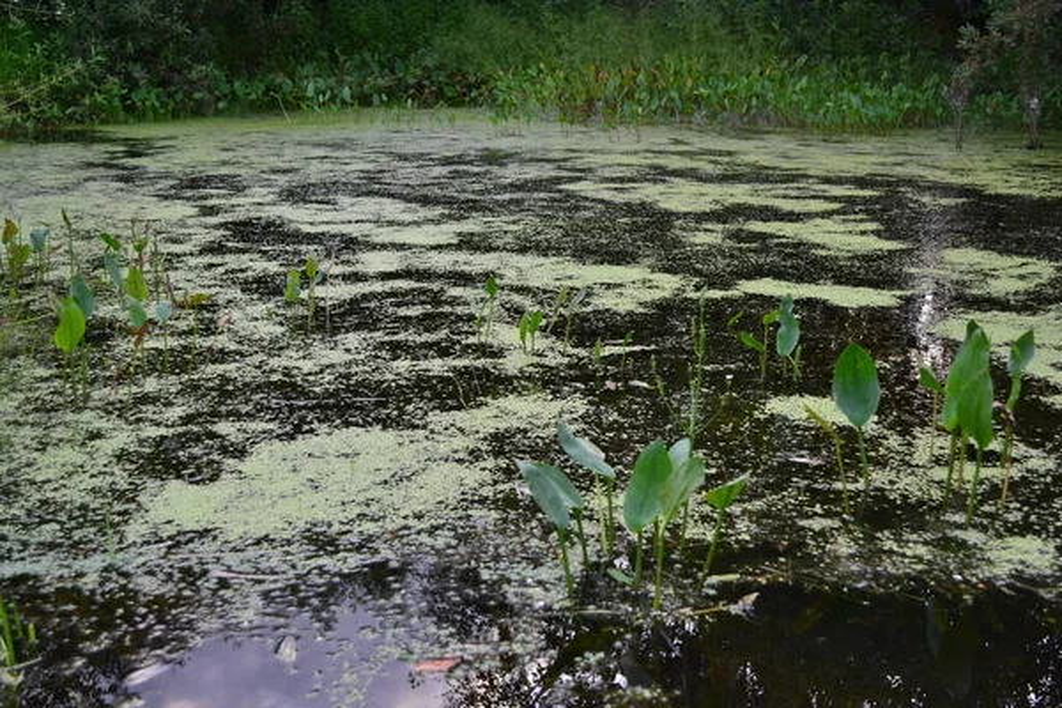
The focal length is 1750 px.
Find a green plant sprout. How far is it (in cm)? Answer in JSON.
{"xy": [970, 400], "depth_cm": 286.0}
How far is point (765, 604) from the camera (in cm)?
259.5
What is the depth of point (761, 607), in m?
2.585
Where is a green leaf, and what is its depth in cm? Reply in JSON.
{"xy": [965, 376], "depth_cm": 296.1}
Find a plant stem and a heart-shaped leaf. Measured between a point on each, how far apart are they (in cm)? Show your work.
Plant stem: pixel (659, 563), depth ≈ 257.9 cm
Heart-shaped leaf: pixel (646, 487), depth ≈ 261.5 cm
Difference in the image plane ≈ 11.1 cm
Depth difference = 261.5 - 257.9 = 3.6 cm
Total distance = √(difference in the image plane² + depth difference²) = √(11.1² + 3.6²) = 11.7 cm
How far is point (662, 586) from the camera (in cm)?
264.3
